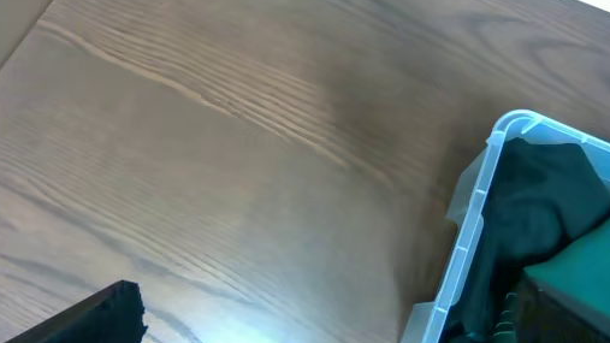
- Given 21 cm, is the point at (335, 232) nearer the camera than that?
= No
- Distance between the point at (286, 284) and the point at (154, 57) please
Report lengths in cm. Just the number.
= 32.7
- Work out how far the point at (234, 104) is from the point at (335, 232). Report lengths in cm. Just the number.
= 19.9
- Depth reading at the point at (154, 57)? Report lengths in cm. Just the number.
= 50.0
